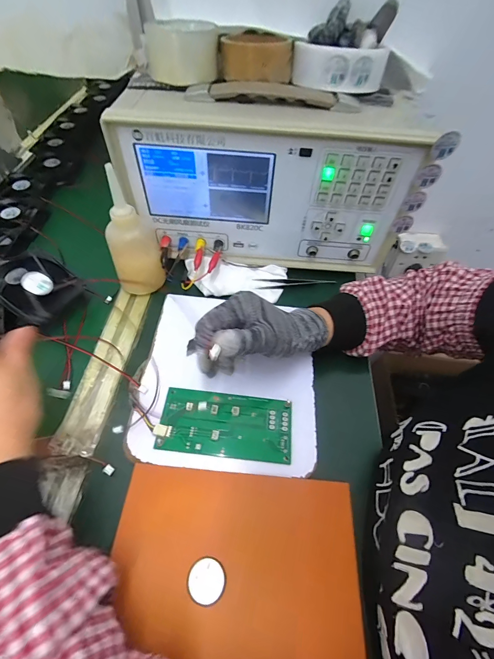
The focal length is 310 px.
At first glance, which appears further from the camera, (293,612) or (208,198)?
(208,198)

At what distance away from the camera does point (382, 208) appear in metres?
0.376

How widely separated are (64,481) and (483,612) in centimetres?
33.2

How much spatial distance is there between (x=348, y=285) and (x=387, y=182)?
0.121m

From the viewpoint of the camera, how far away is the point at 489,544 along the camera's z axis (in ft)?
0.652

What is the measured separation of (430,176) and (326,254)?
14.9 cm

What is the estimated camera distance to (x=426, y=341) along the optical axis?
14.52 inches

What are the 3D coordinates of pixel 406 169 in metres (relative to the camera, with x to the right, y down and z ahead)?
(0.176, -0.176, 0.341)

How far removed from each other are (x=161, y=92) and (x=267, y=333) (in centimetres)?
30.7

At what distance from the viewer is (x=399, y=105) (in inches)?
14.22

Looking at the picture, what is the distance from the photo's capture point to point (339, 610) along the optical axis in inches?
9.83

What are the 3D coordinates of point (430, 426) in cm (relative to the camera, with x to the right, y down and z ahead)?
(16.4, 8.6, 27.5)

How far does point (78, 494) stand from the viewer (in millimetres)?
296

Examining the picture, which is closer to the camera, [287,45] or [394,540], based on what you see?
[394,540]

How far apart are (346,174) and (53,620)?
1.417 feet

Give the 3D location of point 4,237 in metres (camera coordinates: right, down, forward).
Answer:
(-0.371, -0.141, 0.473)

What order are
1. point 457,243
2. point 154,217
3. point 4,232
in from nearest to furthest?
point 154,217 < point 4,232 < point 457,243

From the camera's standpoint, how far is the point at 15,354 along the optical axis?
0.277m

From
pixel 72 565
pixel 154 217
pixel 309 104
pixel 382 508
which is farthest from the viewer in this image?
pixel 154 217

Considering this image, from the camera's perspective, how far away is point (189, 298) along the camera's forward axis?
412 millimetres

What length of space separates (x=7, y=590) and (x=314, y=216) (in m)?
0.425

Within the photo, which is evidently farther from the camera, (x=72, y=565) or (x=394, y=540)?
(x=394, y=540)

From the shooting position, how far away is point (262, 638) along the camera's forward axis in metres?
0.237
